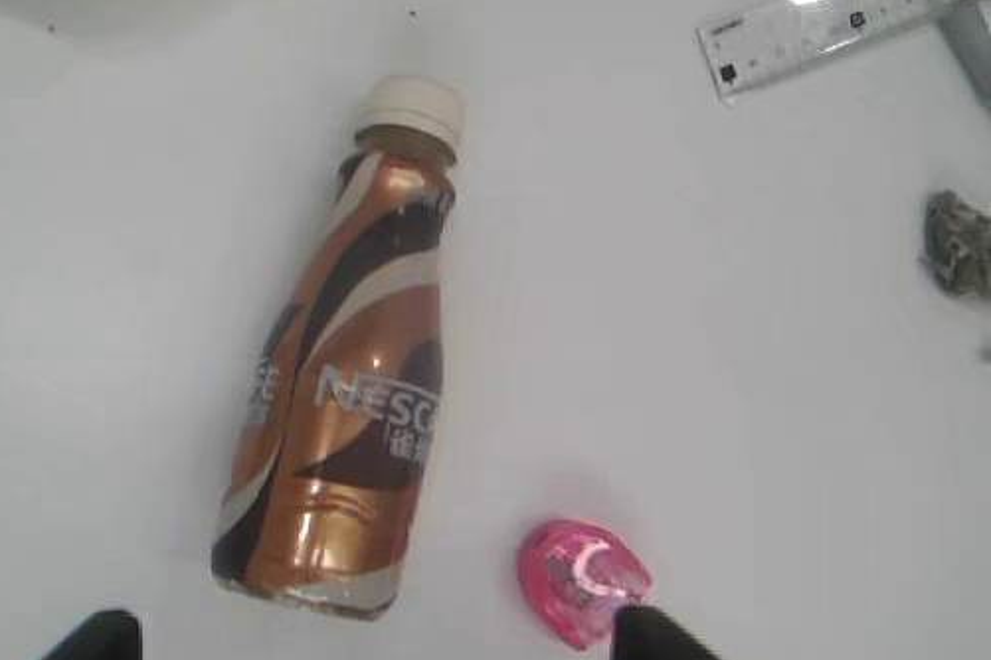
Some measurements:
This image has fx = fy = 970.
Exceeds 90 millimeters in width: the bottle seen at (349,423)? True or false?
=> false
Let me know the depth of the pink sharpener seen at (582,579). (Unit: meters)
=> 0.322 meters
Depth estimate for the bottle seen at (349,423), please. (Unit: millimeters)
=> 270 millimeters
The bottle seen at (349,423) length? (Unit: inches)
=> 6.3 inches
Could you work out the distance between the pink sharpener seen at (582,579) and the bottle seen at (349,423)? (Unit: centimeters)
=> 10.7 centimeters
